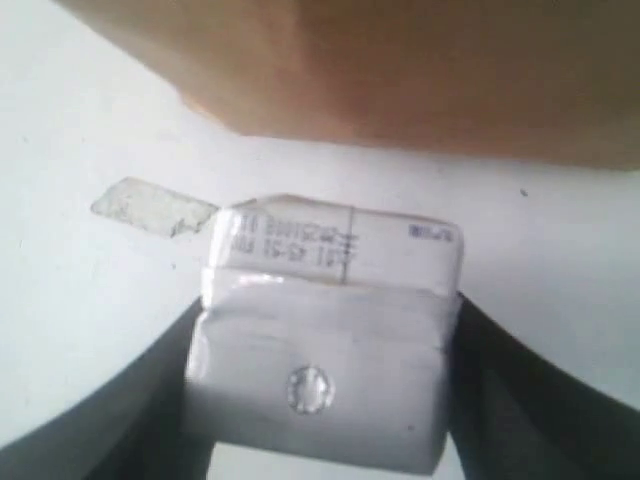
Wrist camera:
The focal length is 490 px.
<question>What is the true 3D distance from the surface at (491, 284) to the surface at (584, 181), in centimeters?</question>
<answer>6.9 cm.</answer>
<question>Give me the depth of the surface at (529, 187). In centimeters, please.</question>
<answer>23.1 cm.</answer>
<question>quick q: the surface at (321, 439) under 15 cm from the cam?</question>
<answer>Yep.</answer>
